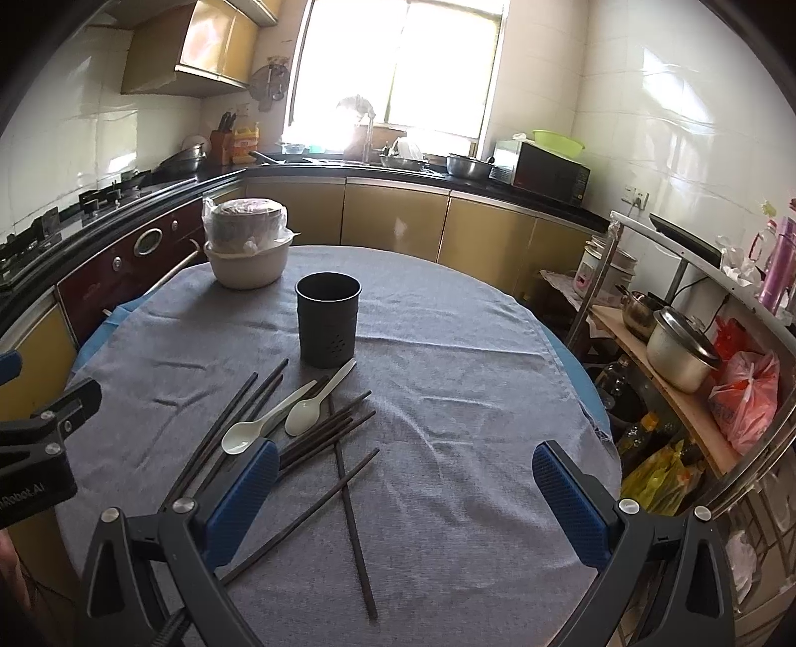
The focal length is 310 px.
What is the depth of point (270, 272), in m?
0.52
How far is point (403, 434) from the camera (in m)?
0.33
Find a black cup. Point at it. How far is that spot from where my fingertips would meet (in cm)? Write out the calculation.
Where the fingertips would meet: at (406, 435), depth ≈ 12.9 cm
Black cup: at (336, 347), depth ≈ 37.4 cm
Forward = object depth - fingertip depth = 37.4 - 12.9 = 24.5 cm
Right of the fingertips ≈ -8.5 cm
Down from the fingertips ≈ -4.1 cm
Distance = sqrt(forward^2 + right^2 + down^2) = sqrt(24.5^2 + (-8.5)^2 + (-4.1)^2) = 26.3 cm
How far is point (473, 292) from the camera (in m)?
0.64
